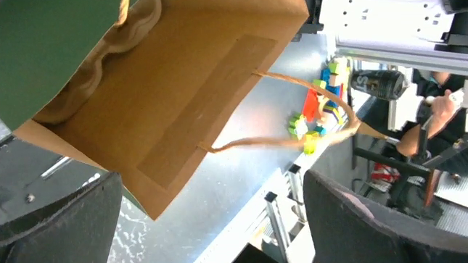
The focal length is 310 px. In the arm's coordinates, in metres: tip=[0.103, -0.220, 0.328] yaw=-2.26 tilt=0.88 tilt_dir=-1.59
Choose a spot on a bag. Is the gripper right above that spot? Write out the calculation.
Bag: pixel (174, 86)
Spot straight below the gripper: (23, 76)
Error right in the picture ~ 0.086 m
Error up in the picture ~ 0.005 m, after correcting for the viewing angle (in raw pixels, the point is below the landing spot)
Picture right, in the arm's axes = (cos(yaw), sin(yaw)) = (cos(-2.26), sin(-2.26)) = (-0.636, -0.772)
Picture up, in the arm's axes = (-sin(yaw), cos(yaw)) = (0.772, -0.636)
Move = error right * picture right + error up * picture up = 0.086 * (-0.636, -0.772) + 0.005 * (0.772, -0.636) = (-0.051, -0.070) m
Goal = tip + move = (0.103, -0.220) + (-0.051, -0.070) = (0.052, -0.290) m
Length of the move = sqrt((-0.051)**2 + (-0.070)**2) = 0.087 m
Lined up (within 0.02 m)? 0.087 >= 0.02, so no
